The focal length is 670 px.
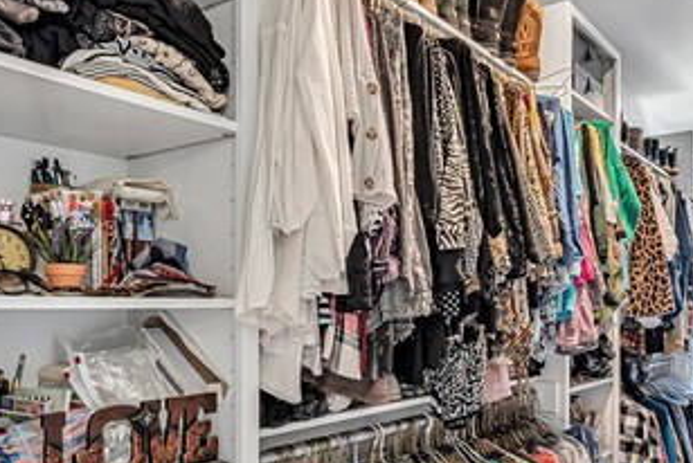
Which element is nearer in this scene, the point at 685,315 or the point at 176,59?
the point at 176,59

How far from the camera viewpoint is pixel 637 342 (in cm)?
298

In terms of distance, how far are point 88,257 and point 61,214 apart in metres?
0.08

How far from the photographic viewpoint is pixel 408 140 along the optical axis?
4.89 feet

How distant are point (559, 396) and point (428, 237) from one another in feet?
4.21

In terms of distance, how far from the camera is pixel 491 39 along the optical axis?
208 centimetres

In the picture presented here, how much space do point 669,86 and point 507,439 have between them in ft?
10.2

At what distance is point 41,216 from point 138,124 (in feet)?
0.76

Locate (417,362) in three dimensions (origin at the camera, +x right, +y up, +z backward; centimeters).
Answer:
(18, -32, -158)

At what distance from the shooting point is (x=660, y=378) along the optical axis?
333cm

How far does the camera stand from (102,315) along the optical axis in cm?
150

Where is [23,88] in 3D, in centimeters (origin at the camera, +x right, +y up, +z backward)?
(-49, 22, -116)

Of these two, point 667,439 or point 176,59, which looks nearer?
point 176,59

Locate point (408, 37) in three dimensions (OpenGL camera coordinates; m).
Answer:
(0.16, 0.46, -1.64)

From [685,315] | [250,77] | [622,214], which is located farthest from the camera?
[685,315]

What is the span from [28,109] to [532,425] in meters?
1.83

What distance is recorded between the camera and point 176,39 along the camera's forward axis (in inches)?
51.4

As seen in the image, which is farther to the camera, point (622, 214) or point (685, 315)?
point (685, 315)

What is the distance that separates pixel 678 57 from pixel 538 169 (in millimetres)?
2458

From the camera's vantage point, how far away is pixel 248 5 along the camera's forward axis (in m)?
1.38

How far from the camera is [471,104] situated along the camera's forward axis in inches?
66.2

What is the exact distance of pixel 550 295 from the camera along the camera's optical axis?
1.95 m

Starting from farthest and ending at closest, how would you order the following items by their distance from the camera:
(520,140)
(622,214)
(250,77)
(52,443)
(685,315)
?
1. (685,315)
2. (622,214)
3. (520,140)
4. (250,77)
5. (52,443)
